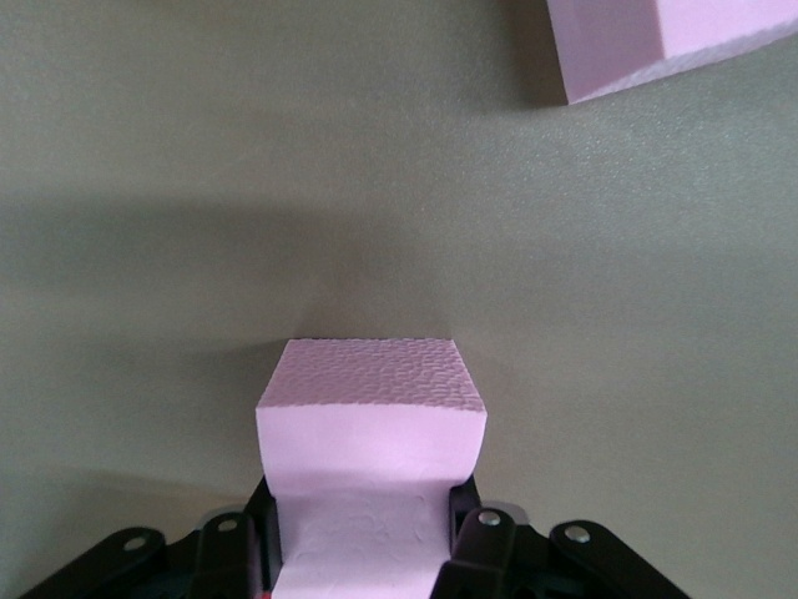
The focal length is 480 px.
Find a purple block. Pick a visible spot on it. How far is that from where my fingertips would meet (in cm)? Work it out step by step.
Where the fingertips would meet: at (370, 477), depth ≈ 16.4 cm
Purple block: at (372, 423), depth ≈ 12.1 cm
Forward = object depth - fingertip depth = 12.1 - 16.4 = -4.3 cm
Right of the fingertips ≈ 0.3 cm
Down from the fingertips ≈ -2.9 cm
Distance = √(forward² + right² + down²) = √((-4.3)² + 0.3² + (-2.9)²) = 5.2 cm
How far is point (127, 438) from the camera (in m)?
0.188
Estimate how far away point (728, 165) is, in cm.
16.8
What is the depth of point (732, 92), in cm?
16.2
